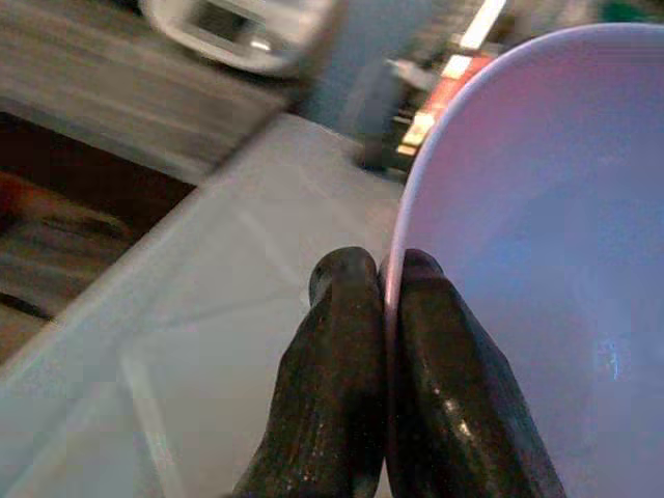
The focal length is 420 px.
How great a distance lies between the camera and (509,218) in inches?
4.89

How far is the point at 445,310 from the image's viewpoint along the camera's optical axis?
0.068m

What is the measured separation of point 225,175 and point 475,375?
32.9cm

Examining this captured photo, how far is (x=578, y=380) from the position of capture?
131mm

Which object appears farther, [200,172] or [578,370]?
[200,172]

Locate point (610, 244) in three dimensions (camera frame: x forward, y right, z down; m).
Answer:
(0.132, 0.088, 0.001)

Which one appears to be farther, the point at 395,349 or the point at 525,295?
the point at 525,295

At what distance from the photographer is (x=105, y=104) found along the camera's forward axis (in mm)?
387

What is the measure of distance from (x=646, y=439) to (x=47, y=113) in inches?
16.94

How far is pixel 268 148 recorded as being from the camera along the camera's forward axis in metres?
0.454

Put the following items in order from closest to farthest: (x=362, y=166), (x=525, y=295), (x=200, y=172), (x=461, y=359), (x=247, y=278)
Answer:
(x=461, y=359) → (x=525, y=295) → (x=247, y=278) → (x=200, y=172) → (x=362, y=166)

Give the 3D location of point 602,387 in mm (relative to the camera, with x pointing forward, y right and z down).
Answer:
(133, 86, 46)

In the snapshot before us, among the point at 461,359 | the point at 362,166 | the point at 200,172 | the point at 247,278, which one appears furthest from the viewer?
the point at 362,166

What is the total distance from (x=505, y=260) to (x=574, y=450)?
62 mm

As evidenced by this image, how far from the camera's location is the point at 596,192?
126 millimetres

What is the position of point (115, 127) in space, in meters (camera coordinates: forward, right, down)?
(0.356, -0.182, -0.097)

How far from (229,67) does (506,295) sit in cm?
66.6

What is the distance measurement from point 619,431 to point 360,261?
11.4 centimetres

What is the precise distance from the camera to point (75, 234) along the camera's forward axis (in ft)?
3.003

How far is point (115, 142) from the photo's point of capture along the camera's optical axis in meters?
0.353

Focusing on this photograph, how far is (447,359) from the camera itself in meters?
0.061

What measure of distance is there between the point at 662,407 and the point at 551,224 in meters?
0.068

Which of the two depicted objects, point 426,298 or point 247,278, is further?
point 247,278
